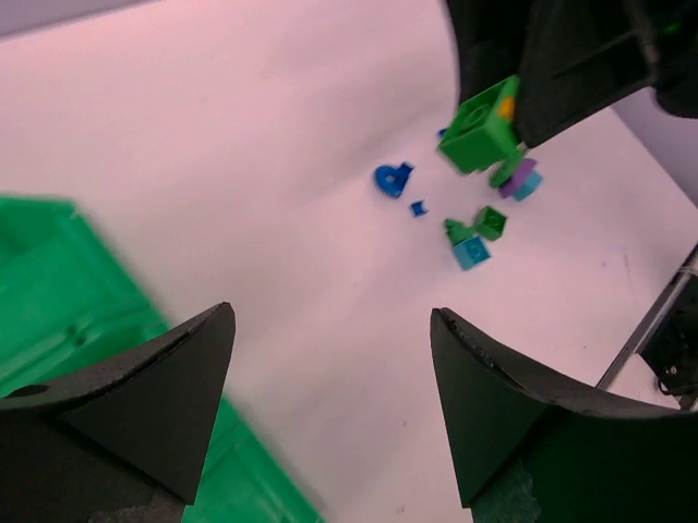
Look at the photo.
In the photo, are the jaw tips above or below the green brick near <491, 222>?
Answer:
Below.
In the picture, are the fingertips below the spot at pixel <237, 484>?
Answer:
No.
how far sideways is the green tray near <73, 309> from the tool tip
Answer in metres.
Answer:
Left 0.234 metres.
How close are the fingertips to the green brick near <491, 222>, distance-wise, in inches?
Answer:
16.9 inches.
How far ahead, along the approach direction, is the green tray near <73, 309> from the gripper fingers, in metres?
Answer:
0.119 metres.
